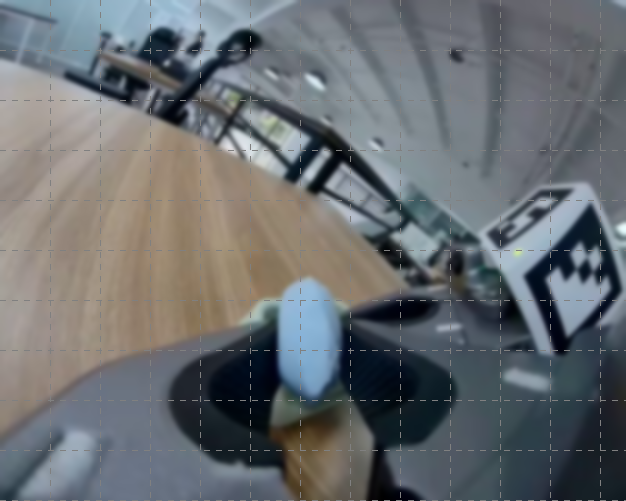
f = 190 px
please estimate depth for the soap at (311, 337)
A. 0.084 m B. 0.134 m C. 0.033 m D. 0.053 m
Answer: A
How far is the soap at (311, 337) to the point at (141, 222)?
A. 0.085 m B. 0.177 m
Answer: B
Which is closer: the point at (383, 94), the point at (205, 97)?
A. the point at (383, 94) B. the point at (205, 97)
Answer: B
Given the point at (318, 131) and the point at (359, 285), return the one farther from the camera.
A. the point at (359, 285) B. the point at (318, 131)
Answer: B
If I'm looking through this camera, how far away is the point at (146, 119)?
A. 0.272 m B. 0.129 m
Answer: A
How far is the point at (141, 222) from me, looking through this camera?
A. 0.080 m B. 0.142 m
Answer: B
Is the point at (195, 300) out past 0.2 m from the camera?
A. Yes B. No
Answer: B
